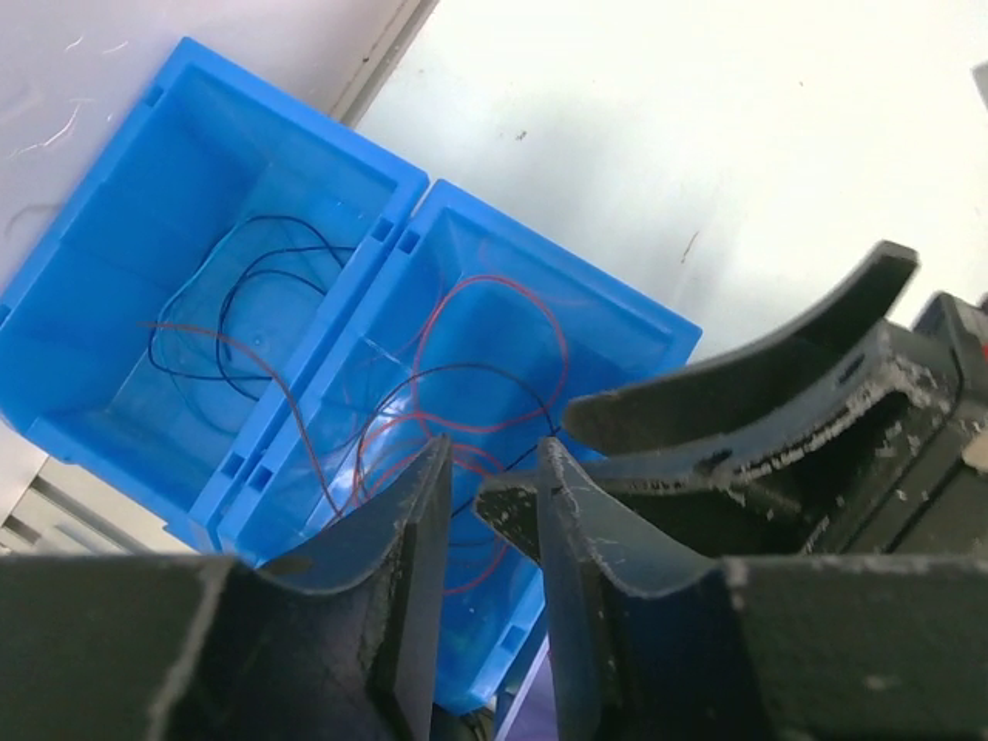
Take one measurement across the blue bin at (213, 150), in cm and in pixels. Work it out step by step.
Physical span ~ 15.3 cm
Opposite edges: (62, 212), (316, 364)
Span in the image = sqrt((316 - 62)**2 + (364 - 212)**2) = 296 px
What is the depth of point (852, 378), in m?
0.108
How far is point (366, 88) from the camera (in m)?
0.432
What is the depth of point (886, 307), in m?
0.166
